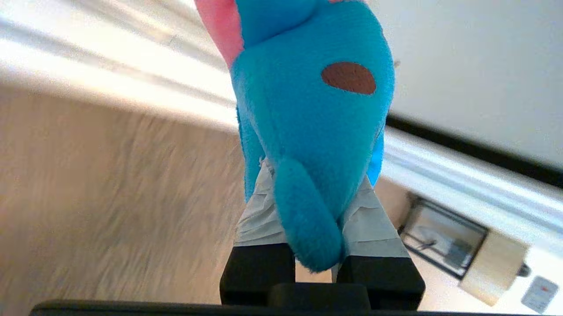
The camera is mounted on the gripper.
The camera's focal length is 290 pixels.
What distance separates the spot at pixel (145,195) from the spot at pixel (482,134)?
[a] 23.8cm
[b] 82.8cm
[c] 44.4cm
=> c
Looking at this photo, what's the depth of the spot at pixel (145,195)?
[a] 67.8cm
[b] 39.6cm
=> b
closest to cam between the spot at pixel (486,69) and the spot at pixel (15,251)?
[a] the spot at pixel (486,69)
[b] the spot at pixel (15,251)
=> b
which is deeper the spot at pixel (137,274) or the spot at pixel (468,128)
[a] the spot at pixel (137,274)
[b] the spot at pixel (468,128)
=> a
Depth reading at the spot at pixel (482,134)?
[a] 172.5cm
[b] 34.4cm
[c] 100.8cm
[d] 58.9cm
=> b
